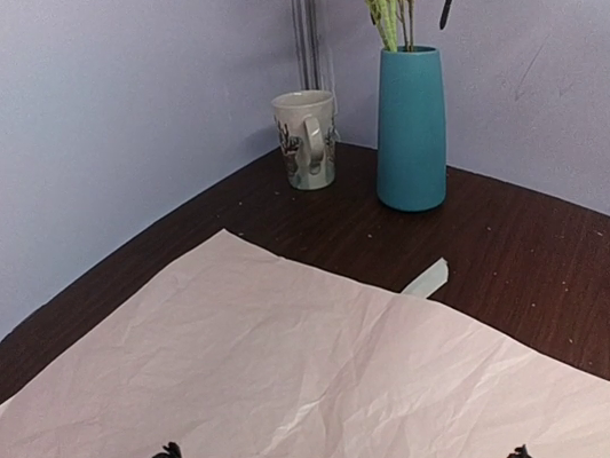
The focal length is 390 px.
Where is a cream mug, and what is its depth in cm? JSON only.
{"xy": [302, 113], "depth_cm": 49.0}
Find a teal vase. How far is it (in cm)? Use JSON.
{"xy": [412, 121], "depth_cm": 42.8}
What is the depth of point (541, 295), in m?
0.382
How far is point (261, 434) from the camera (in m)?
0.289
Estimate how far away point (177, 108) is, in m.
0.519
